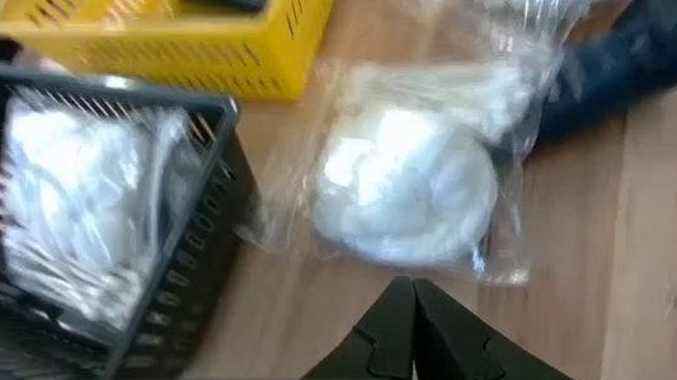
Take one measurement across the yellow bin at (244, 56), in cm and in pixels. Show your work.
Physical size ≈ 13.6 cm
Opposite edges: (33, 49), (316, 49)
Size in the image = 316 - 33 = 283 px
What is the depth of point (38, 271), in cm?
17.4
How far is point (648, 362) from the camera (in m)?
0.134
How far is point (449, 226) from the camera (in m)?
0.144
